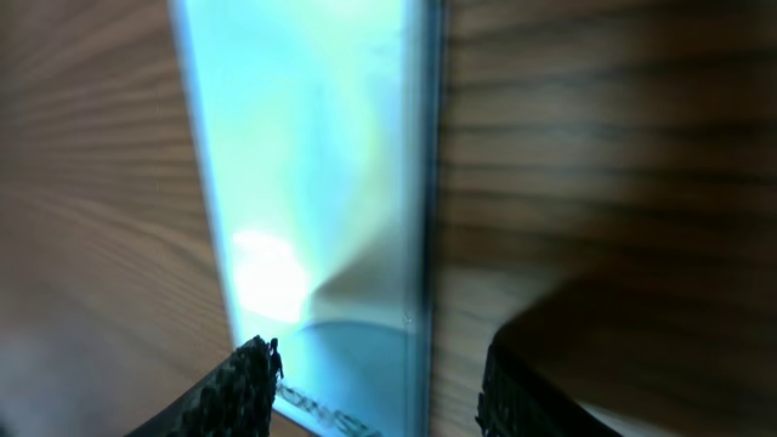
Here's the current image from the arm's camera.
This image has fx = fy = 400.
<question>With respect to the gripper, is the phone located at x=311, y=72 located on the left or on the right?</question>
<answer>left</answer>
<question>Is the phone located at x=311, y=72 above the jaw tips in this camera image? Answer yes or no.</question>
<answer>Yes.</answer>
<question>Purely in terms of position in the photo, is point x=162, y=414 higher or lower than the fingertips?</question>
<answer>Lower.</answer>
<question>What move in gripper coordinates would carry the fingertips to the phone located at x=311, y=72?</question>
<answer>Left by 1.8cm; up by 6.3cm; forward by 3.0cm.</answer>
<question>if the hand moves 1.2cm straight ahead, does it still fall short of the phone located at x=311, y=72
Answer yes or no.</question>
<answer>Yes.</answer>
